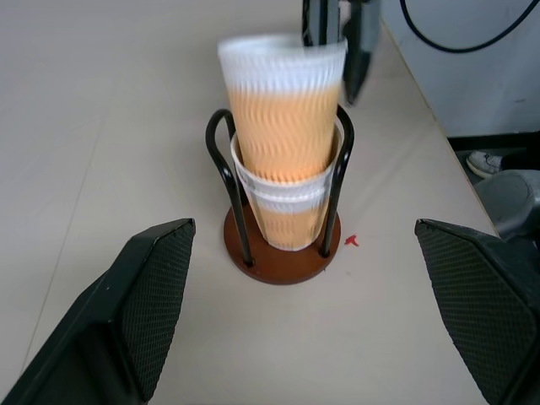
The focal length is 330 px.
Prompt: For this image, determine the depth of the point at (119, 266).
(a) 3.8 cm (b) 7.0 cm
Response: b

Prompt: How far back from the lens is the point at (503, 245)?
(a) 4.6 cm (b) 7.5 cm (c) 2.8 cm
Response: b

Prompt: What is the Euclidean distance between the point at (413, 82) and the point at (119, 266)?
(a) 42.9 cm (b) 79.5 cm
Response: a

